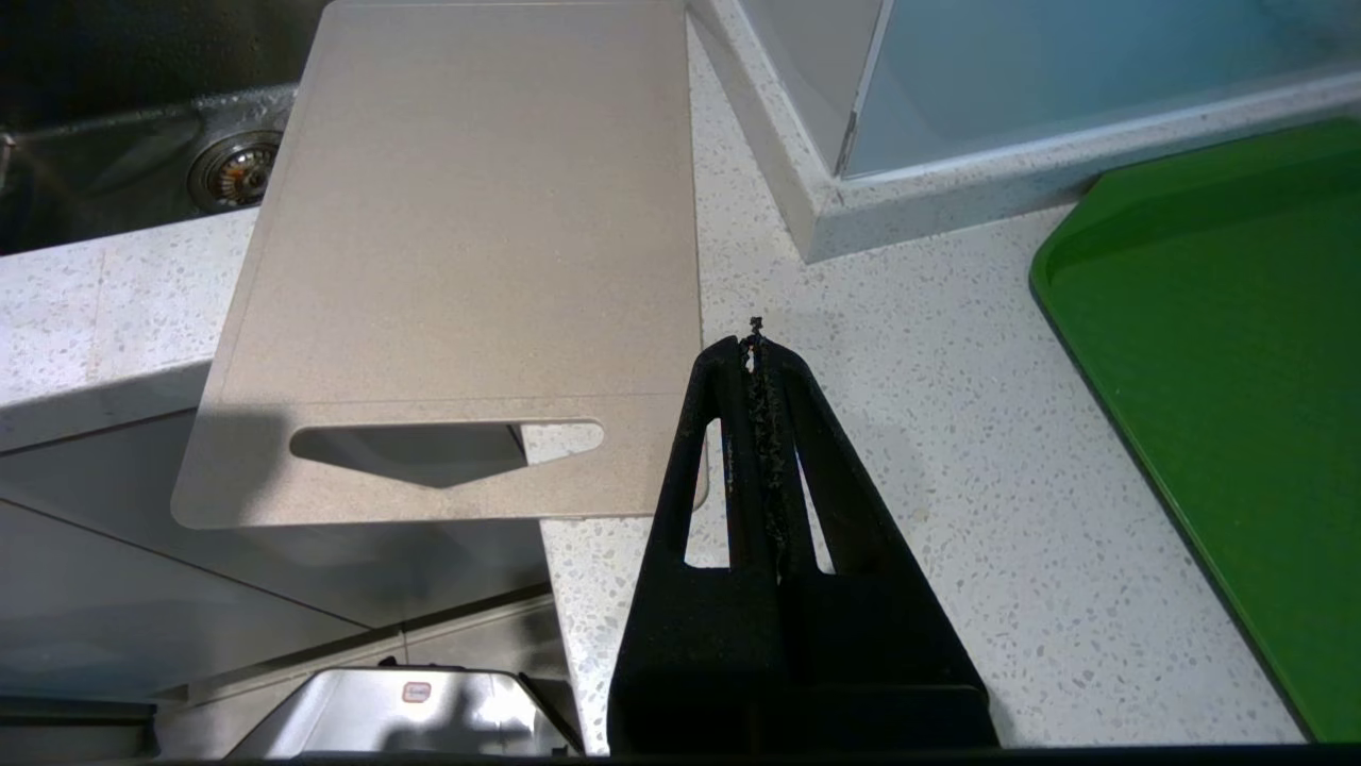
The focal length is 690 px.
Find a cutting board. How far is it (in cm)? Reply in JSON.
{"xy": [477, 234], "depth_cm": 38.5}
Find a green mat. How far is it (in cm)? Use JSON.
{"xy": [1224, 350], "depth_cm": 35.9}
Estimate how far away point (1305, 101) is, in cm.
39.1
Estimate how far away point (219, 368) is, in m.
0.344
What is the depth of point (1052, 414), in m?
0.343
